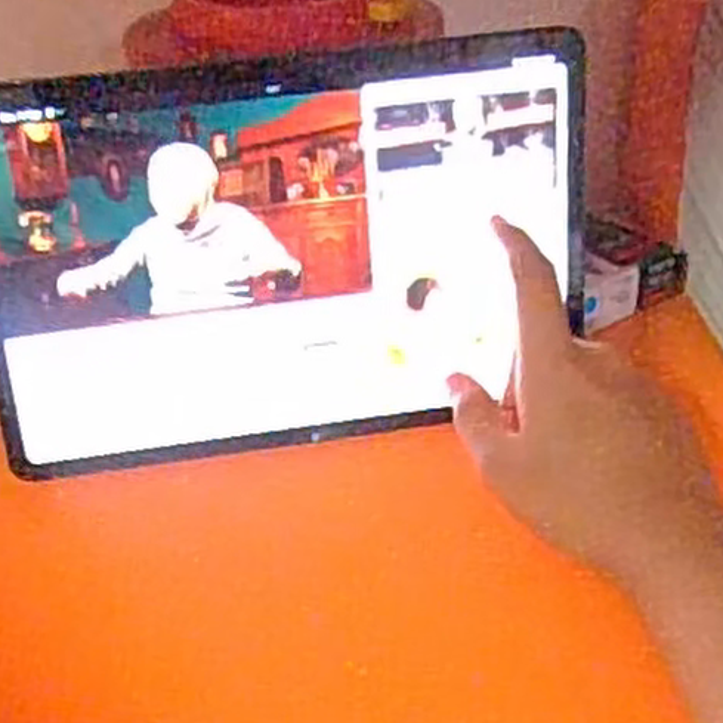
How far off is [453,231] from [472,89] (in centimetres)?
5.8

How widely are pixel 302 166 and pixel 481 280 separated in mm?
91

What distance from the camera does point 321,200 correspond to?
1.484ft

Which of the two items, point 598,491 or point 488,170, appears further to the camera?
point 488,170

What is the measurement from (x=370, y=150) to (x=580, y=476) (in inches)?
6.06

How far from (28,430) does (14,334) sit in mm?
42

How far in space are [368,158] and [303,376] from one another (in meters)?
0.096

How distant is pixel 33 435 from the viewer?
46.2 cm

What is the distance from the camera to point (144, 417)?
1.543 ft

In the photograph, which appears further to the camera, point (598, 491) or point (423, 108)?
point (423, 108)

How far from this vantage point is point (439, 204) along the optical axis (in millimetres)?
462

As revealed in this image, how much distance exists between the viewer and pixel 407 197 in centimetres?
45.9

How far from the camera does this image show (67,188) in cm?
43.2

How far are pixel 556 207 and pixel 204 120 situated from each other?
0.495 ft

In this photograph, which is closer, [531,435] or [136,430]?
[531,435]

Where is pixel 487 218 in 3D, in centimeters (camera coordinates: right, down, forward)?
(5.2, -6.0, 46.8)

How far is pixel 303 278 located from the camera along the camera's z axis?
0.464 meters

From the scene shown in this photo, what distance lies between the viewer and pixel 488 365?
1.580 feet

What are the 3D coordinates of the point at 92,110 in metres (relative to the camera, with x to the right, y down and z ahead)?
(-0.103, -0.096, 0.423)

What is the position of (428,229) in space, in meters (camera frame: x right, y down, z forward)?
(0.027, -0.055, 0.466)

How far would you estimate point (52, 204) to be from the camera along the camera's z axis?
1.420 feet
